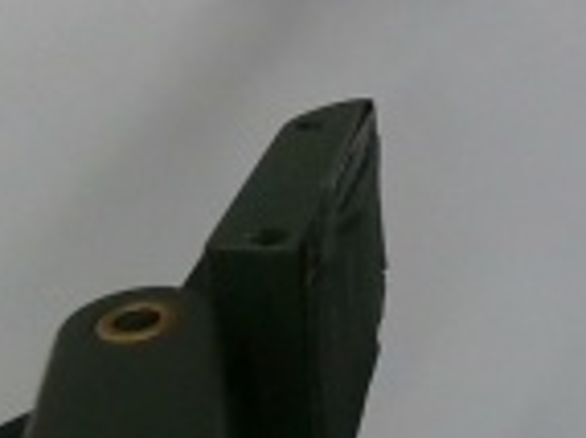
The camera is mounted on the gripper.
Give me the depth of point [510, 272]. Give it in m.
Approximately 0.219 m.

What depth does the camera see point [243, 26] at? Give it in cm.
I'd estimate 25.6 cm.

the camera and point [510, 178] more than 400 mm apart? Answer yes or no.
no

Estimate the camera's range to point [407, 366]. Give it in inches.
Close to 8.5 in.

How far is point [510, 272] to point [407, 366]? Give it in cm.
Straight line: 3.4 cm.

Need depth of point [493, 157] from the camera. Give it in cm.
About 23.0 cm from the camera.

